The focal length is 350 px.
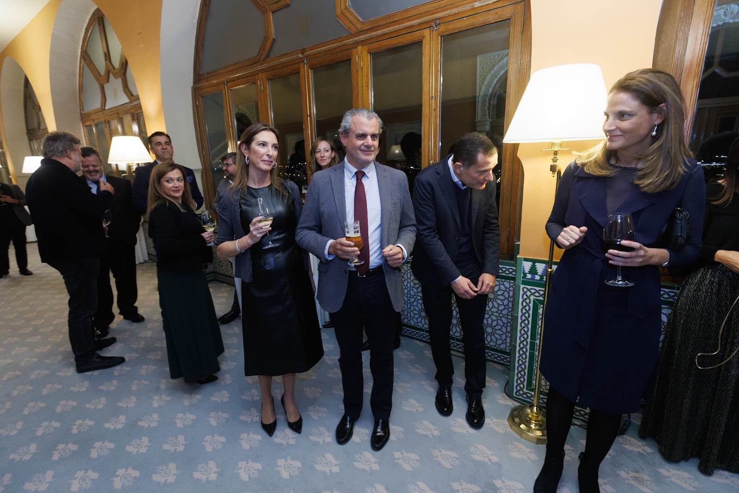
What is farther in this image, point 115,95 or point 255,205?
point 115,95

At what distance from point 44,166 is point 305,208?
209 cm

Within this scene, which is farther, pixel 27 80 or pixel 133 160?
pixel 27 80

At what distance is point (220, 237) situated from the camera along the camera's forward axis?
6.00 ft

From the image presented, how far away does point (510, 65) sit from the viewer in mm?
2328

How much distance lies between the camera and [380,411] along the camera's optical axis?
1.94 metres

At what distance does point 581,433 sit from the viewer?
1.99m

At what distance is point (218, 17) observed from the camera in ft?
13.6

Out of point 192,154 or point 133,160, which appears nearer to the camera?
point 133,160

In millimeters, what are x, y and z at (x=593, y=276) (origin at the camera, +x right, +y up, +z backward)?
(845, -111, -1302)

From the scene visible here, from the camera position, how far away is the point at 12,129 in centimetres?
825

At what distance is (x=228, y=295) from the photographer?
173 inches

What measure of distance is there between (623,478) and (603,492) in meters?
0.17

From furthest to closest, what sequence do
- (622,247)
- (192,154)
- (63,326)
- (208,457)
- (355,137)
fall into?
(192,154) > (63,326) > (208,457) > (355,137) > (622,247)

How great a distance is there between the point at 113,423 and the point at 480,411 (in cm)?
228

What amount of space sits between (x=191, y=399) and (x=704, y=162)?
11.4ft

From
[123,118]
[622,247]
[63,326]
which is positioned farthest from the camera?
[123,118]

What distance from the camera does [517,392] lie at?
2.24m

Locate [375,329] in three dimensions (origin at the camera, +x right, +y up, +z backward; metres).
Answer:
(0.03, -0.44, -1.82)

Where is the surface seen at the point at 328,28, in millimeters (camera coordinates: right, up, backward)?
(-382, 2034, -3229)

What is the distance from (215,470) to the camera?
180cm

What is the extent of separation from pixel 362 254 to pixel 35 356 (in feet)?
10.9

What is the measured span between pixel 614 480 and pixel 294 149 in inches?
150
